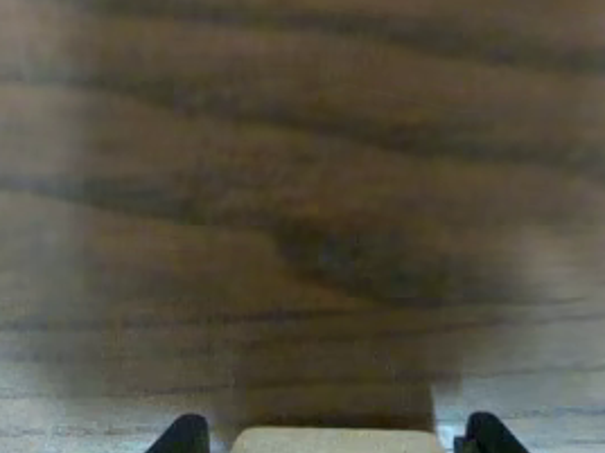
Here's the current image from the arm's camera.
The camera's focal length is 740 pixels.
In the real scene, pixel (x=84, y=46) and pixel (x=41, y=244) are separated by 2.8 cm, point to point.
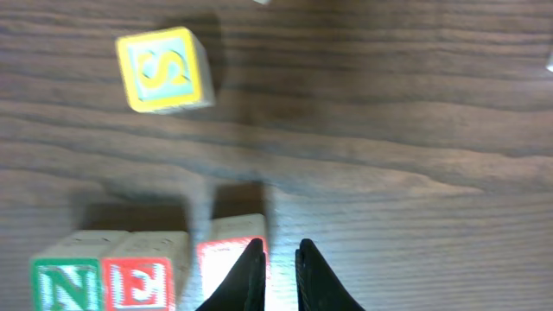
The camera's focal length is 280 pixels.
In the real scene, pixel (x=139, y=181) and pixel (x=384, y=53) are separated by 14.7 cm, point to point.
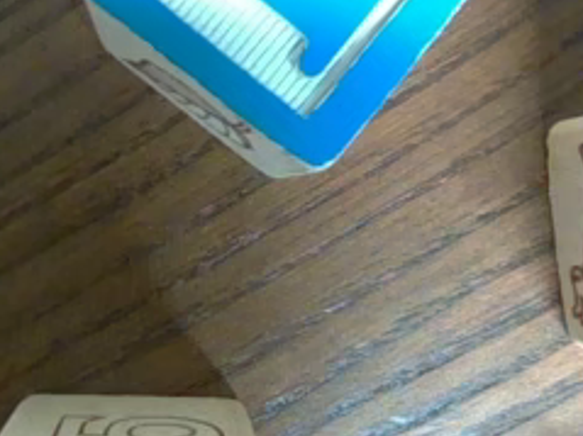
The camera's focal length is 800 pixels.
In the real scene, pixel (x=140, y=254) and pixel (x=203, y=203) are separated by 1.1 cm, point to point.
